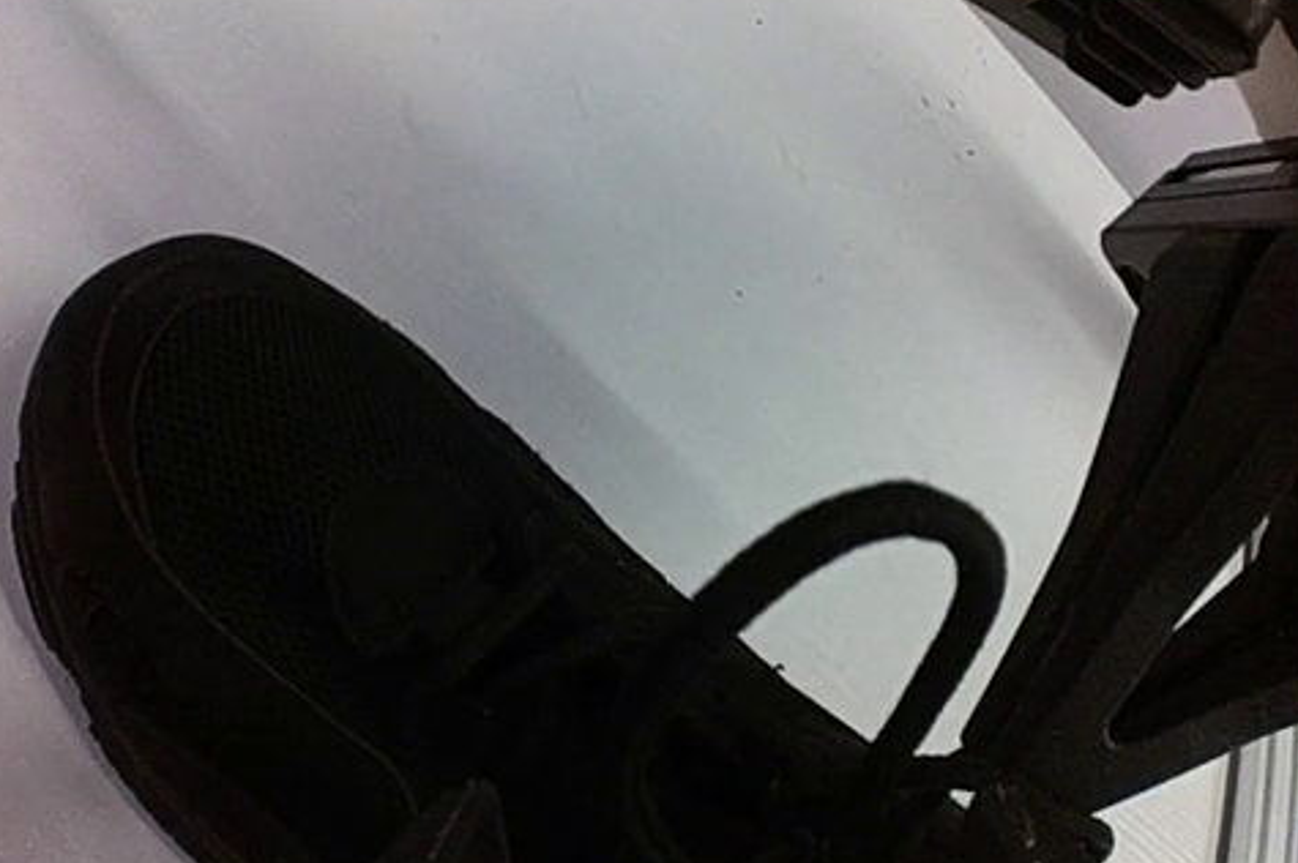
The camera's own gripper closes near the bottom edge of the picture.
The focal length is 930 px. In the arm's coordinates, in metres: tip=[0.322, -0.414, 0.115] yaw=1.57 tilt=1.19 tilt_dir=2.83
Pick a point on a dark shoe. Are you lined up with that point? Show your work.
Dark shoe: pixel (326, 607)
Where the gripper would land if it went straight down: (654, 843)
Gap right in the picture ≈ -0.043 m
Gap up in the picture ≈ 0.026 m
Picture right, in the arm's axes = (cos(yaw), sin(yaw)) = (cos(1.57), sin(1.57)) = (0.001, 1.000)
Picture up, in the arm's axes = (-sin(yaw), cos(yaw)) = (-1.000, 0.001)
Move = gap right * picture right + gap up * picture up = -0.043 * (0.001, 1.000) + 0.026 * (-1.000, 0.001) = (-0.026, -0.043) m
New position = tip + move = (0.322, -0.414) + (-0.026, -0.043) = (0.296, -0.457) m
Length of the move = sqrt((-0.026)^2 + (-0.043)^2) = 0.050 m
Lined up (within 0.02 m)? 0.050 >= 0.02, so no
